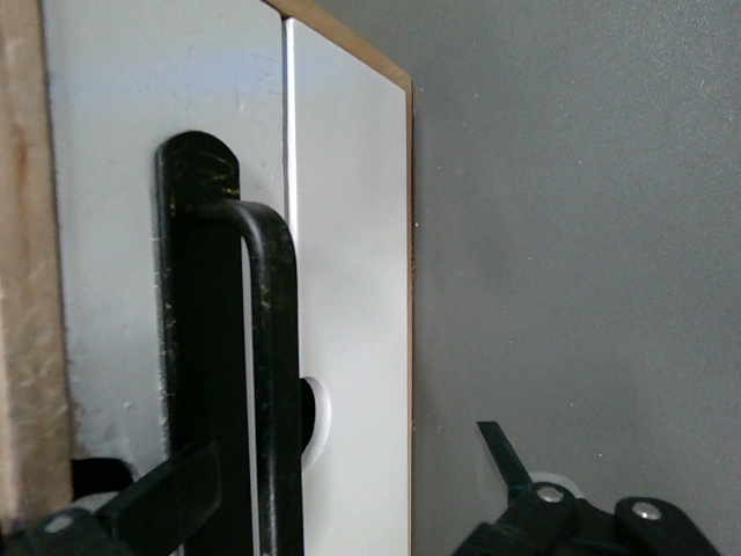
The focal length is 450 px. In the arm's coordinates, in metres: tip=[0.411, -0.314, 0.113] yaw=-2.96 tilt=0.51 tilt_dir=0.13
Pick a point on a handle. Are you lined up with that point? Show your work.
Handle: pixel (276, 381)
Going straight down, the gripper lands at: (345, 452)
Offset right in the picture ≈ 0.004 m
Offset up in the picture ≈ 0.038 m
Picture right, in the arm's axes = (cos(yaw), sin(yaw)) = (cos(-2.96), sin(-2.96)) = (-0.984, -0.181)
Picture up, in the arm's axes = (-sin(yaw), cos(yaw)) = (0.181, -0.984)
Move = offset right · picture right + offset up · picture up = 0.004 · (-0.984, -0.181) + 0.038 · (0.181, -0.984) = (0.003, -0.038) m
New position = tip + move = (0.411, -0.314) + (0.003, -0.038) = (0.414, -0.352) m
Length of the move = √(0.003² + (-0.038)²) = 0.038 m
Lined up (within 0.02 m)? 0.038 ≥ 0.02, so no
